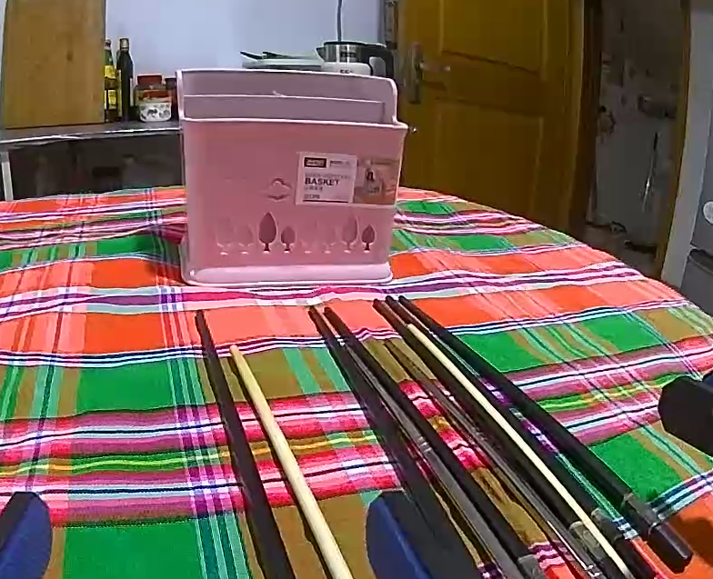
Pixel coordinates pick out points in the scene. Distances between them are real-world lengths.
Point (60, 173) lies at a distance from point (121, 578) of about one hundred fifty-nine centimetres.
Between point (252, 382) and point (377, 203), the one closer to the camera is point (252, 382).
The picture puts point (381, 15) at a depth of one hundred ninety-two centimetres.
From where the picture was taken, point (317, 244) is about thirty-seven centimetres away.
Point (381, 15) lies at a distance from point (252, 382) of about one hundred ninety-nine centimetres.
